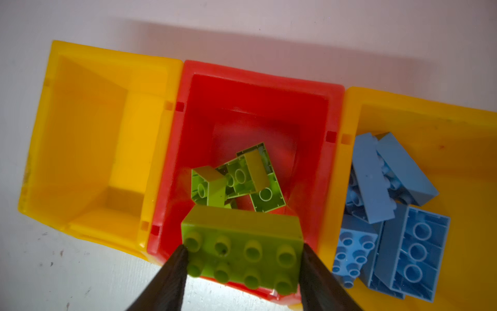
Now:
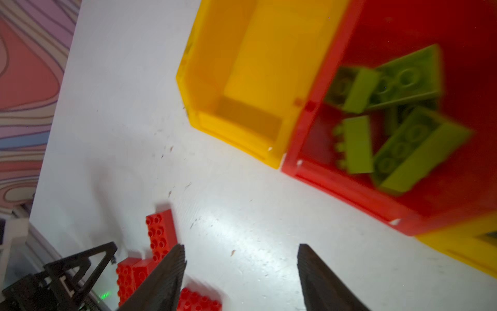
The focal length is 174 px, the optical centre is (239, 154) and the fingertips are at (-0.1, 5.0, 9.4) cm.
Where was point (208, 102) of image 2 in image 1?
[84, 206]
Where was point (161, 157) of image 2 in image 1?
[51, 265]
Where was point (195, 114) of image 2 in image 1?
[65, 228]
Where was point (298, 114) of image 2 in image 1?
[147, 238]
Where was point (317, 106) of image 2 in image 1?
[160, 229]
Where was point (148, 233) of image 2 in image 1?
out of view
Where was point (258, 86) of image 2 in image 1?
[144, 172]
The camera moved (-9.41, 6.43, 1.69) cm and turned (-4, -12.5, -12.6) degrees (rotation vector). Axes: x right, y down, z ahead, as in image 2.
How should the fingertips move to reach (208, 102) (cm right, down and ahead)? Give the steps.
Match in image 1: (84, 206)
Lens distortion: small
Without the rotation = (84, 206) rotated by (4, 12.5, 12.6) degrees = (138, 161)
Disparity in x = 138 - 208 = -70 px
Pixels from centre = 138 - 239 = -101 px
Depth = (focal length * move right - pixels from centre * move ahead) / disparity = (174 * (-9.41) - (-101) * 1.69) / (-70) = (-1637.34 - (-170.69)) / (-70) = -1466.65 / (-70) = 21.0 cm
Right of the camera ≈ -3.7 cm
Down from the camera ≈ -5.9 cm
From the fingertips = (right, down, depth) - fingertips = (-3.7, -5.9, 21.0) - (-0.1, 5.0, 9.4) = (-3.6, -10.9, 11.6) cm
If I closed now, would that point be between the fingertips? no
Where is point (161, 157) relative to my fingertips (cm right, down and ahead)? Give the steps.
Match in image 1: (51, 265)
Lens distortion: small
Without the rotation = (51, 265) rotated by (4, 12.5, 12.6) degrees = (109, 200)
Disparity in x = 109 - 161 = -52 px
Pixels from centre = 109 - 239 = -130 px
Depth = (focal length * move right - pixels from centre * move ahead) / disparity = (174 * (-9.41) - (-130) * 1.69) / (-52) = (-1637.34 - (-219.7)) / (-52) = -1417.64 / (-52) = 27.3 cm
Right of the camera = (x - centre x) * depth / focal length = (161 - 239) * 27.3 / 174 = -12.2 cm
Down from the camera = (y - centre y) * depth / focal length = (157 - 154) * 27.3 / 174 = 0.5 cm
From the fingertips = (right, down, depth) - fingertips = (-12.2, 0.5, 27.3) - (-0.1, 5.0, 9.4) = (-12.1, -4.5, 17.9) cm
If I closed now, would that point be between the fingertips? no
